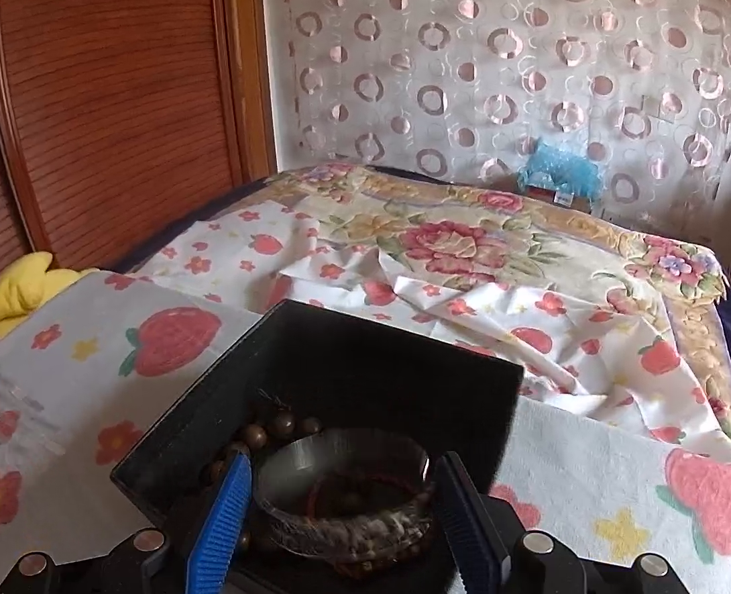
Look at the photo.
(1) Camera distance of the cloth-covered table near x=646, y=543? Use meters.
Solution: ~0.143 meters
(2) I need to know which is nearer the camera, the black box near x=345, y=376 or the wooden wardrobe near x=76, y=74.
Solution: the black box
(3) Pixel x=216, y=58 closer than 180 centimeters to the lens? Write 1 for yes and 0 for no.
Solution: 1
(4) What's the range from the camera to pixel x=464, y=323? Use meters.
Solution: ~0.707 meters
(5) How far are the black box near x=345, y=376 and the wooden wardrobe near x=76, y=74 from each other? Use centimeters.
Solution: ~94.5 centimeters
